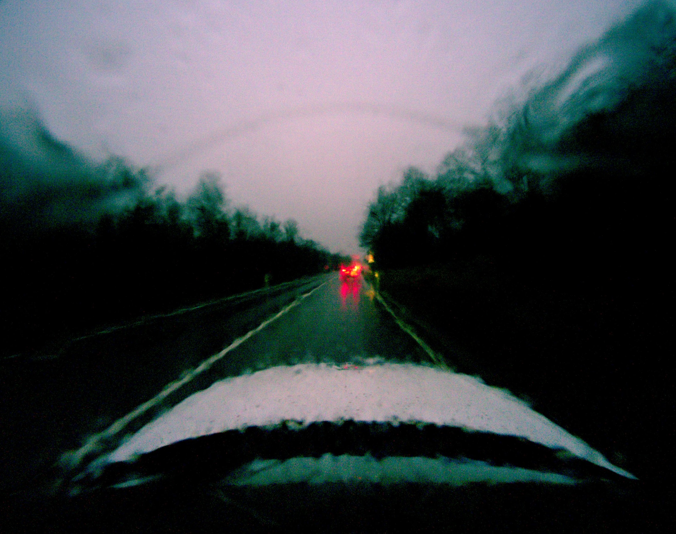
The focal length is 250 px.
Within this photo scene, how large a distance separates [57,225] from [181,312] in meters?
14.6

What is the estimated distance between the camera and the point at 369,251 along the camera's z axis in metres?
35.4

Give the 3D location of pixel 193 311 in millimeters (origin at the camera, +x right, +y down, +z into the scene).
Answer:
(-5555, 1685, 9943)

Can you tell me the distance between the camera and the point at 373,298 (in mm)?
35274

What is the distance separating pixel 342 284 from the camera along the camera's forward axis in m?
26.2

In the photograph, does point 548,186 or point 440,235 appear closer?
point 548,186

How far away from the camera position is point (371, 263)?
116 ft

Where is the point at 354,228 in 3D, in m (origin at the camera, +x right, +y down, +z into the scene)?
(2.35, -5.28, 35.27)

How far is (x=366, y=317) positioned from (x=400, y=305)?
25.7m

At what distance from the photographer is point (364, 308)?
35.2 metres

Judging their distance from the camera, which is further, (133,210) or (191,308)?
(133,210)

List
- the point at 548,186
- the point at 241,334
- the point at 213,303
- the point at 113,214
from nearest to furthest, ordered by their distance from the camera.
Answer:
the point at 241,334, the point at 548,186, the point at 213,303, the point at 113,214

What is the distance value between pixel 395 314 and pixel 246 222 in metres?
39.0

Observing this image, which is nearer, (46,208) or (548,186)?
(548,186)

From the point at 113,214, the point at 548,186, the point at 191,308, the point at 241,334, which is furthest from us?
the point at 113,214

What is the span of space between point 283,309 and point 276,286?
12981 mm

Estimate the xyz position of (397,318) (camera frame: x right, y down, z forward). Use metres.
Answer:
(1.81, 1.53, 7.62)

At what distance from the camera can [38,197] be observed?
1773cm

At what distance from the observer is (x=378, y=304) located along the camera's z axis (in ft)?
115

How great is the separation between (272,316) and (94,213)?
19815mm

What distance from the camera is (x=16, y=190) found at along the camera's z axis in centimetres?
1418

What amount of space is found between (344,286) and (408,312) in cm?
1809

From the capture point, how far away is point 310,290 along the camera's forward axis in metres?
15.8
